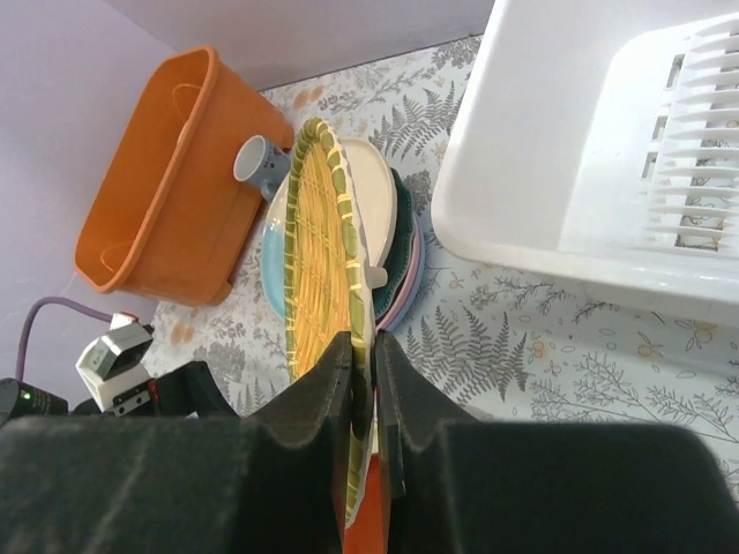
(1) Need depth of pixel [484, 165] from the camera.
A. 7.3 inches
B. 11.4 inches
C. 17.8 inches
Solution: B. 11.4 inches
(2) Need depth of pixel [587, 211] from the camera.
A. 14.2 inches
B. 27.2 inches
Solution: A. 14.2 inches
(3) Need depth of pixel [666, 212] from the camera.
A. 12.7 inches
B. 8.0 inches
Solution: A. 12.7 inches
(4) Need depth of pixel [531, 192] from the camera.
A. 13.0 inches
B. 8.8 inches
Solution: A. 13.0 inches
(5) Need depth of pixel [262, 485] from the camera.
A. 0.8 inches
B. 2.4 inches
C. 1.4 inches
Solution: C. 1.4 inches
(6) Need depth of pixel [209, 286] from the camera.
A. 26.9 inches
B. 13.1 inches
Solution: A. 26.9 inches
